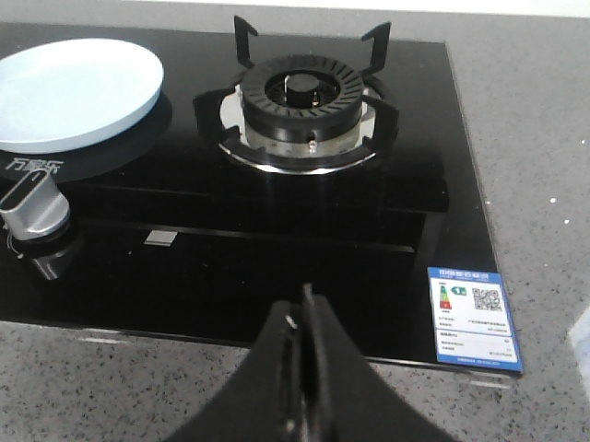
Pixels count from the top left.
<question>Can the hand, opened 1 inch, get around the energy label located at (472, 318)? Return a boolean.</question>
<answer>False</answer>
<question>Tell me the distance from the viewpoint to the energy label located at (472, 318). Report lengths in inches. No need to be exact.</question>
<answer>Roughly 11 inches.</answer>
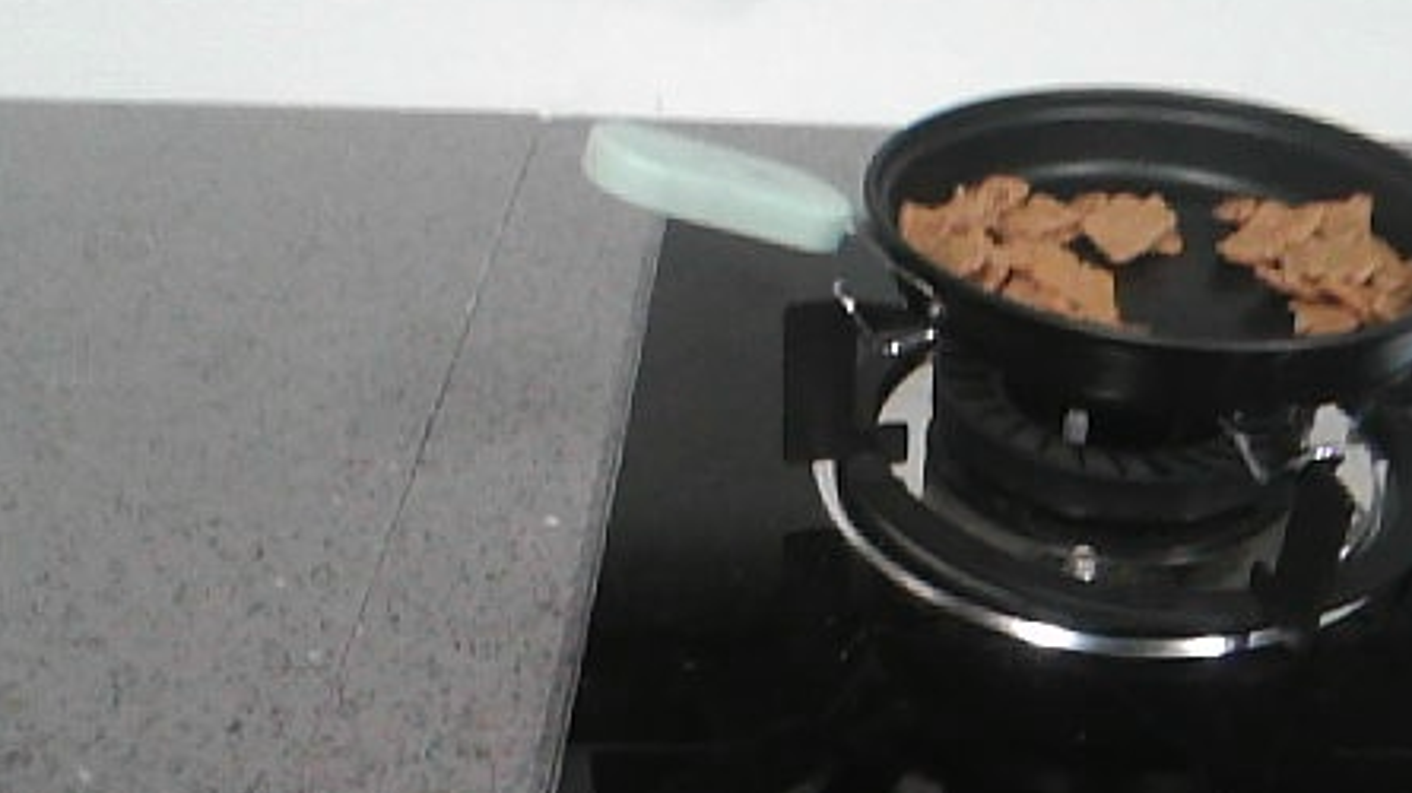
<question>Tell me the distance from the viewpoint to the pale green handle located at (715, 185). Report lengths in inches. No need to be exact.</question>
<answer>Roughly 14 inches.</answer>
